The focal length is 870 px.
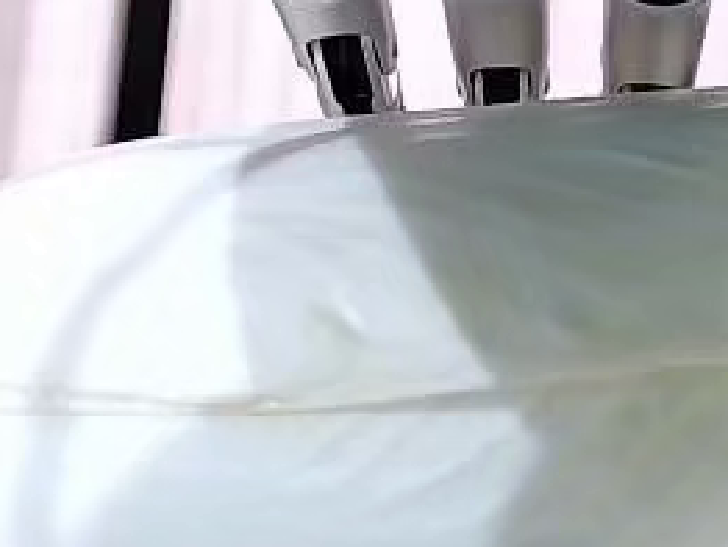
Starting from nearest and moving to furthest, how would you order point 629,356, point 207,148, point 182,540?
point 629,356 → point 182,540 → point 207,148

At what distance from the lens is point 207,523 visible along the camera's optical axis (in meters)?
0.116

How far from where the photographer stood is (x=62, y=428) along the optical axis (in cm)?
12.5

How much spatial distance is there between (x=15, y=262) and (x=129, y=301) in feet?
0.070

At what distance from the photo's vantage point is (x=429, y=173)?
0.119 m

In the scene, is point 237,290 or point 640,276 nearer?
point 640,276

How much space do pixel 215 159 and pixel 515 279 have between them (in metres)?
0.053

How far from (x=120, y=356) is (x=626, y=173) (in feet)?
0.231

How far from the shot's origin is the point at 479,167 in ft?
0.380

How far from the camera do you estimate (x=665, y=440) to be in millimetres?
95

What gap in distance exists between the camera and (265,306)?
12.0cm

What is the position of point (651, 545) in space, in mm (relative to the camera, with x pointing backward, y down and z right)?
(-96, 32, 33)

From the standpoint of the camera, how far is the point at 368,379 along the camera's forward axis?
110 millimetres

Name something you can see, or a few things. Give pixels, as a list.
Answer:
- whiter cabbage [365, 415]

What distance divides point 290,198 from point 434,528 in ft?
0.165

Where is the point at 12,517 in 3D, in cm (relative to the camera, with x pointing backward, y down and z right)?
(-12.7, 3.3, -4.5)

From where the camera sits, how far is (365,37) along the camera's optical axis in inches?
5.05

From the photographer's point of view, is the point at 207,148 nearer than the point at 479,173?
No
